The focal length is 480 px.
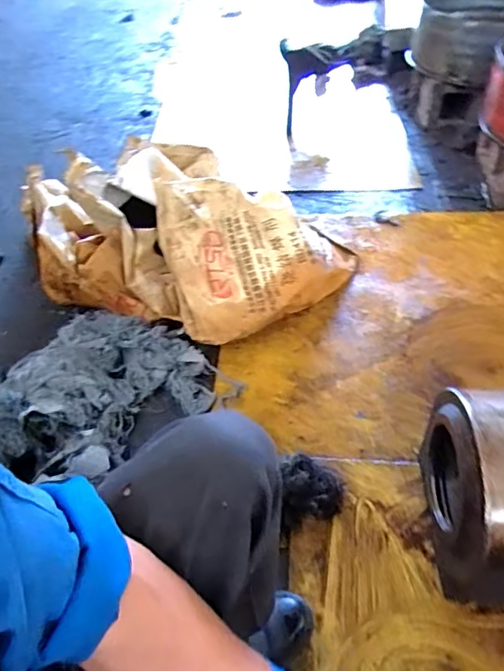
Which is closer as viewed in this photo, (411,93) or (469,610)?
(469,610)

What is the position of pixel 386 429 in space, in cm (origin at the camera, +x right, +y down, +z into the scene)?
(28.5, 19.9, 100.9)

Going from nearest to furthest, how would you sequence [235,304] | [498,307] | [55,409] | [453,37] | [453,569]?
[453,569] → [55,409] → [235,304] → [498,307] → [453,37]

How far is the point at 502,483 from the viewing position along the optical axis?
625 millimetres

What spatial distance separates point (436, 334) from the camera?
1173 millimetres

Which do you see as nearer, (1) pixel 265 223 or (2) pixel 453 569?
(2) pixel 453 569

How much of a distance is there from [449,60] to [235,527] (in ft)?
6.69

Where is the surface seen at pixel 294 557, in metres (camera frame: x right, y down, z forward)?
(0.075, 0.391, 0.843)

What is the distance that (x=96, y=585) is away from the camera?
343 millimetres

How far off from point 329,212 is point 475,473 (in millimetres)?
1079

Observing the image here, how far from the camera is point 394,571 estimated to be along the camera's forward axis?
81.8 centimetres

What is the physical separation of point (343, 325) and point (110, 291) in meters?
0.58

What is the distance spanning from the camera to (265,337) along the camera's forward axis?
1185mm

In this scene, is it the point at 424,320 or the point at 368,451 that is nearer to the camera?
the point at 368,451

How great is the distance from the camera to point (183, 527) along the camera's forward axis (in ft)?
1.41

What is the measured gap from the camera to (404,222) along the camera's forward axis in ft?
4.86

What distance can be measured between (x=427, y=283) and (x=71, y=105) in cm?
182.3

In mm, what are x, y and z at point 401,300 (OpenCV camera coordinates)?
(397, -92, 1258)

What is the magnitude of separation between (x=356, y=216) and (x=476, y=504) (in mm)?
1087

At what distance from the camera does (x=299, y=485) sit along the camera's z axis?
87.1 centimetres

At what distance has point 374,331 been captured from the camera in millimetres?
1196

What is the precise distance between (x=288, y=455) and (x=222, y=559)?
47.4 cm

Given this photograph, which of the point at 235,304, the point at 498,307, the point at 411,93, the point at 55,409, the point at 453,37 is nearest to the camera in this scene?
the point at 55,409
